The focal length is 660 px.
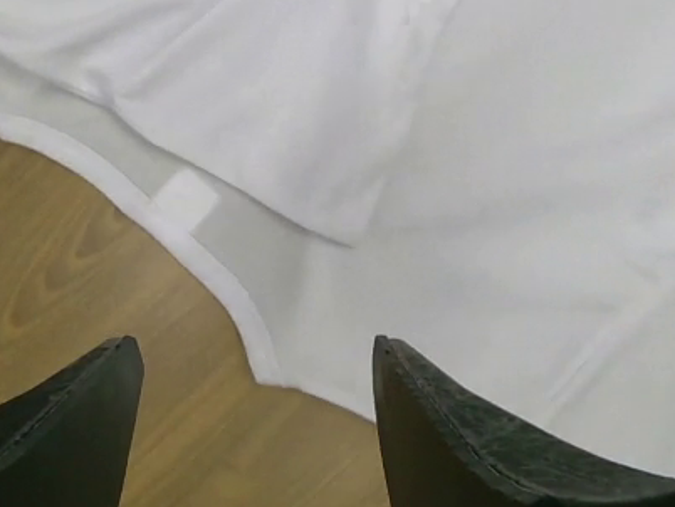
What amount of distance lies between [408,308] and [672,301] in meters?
0.13

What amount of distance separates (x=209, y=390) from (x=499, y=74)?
0.21 m

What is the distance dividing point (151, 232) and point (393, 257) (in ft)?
0.39

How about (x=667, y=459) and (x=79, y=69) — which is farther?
(x=667, y=459)

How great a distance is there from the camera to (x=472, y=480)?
7.4 centimetres

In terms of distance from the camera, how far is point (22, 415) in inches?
3.62

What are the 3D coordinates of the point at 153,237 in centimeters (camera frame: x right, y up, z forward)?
(-9.1, 0.8, 32.0)

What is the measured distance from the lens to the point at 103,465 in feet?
0.38

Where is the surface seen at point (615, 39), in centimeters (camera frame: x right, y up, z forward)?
(12.9, 10.0, 32.1)

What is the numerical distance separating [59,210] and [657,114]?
0.29 meters

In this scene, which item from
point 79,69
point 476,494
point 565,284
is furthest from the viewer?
point 565,284

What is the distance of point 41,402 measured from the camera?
0.320 ft

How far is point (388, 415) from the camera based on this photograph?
0.12 m

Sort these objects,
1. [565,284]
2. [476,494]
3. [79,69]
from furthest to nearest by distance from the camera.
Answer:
[565,284] > [79,69] > [476,494]

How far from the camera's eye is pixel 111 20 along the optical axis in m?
0.31

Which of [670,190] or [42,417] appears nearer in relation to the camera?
[42,417]

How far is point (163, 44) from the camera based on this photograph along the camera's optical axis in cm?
30.9

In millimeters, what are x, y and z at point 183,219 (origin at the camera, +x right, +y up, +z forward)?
(-76, 17, 319)

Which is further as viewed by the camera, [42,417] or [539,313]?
[539,313]

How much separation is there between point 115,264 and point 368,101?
14.7 centimetres

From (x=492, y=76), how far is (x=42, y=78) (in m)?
0.21

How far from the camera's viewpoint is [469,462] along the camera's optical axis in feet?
0.25

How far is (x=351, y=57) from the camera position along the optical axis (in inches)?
12.38
